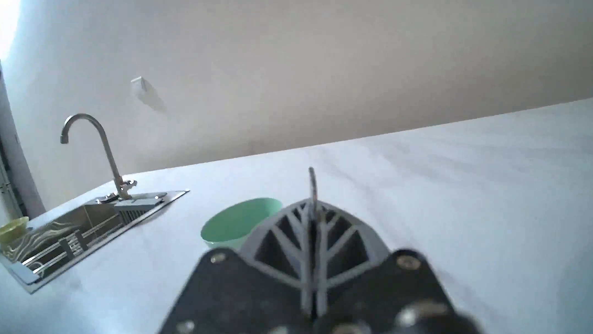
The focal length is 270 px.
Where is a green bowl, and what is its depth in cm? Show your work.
Location: (232, 225)
Edge pixels: (208, 243), (266, 197)
Span in the image = √((266 - 208)² + (243 - 197)²) = 74 px
True span ≈ 10.4 cm
Distance = focal length × true span / span in the image = 270 × 10.4 / 74 = 37.9 cm
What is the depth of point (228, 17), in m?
0.950
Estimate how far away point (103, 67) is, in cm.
118.2
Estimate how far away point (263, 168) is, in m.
0.736
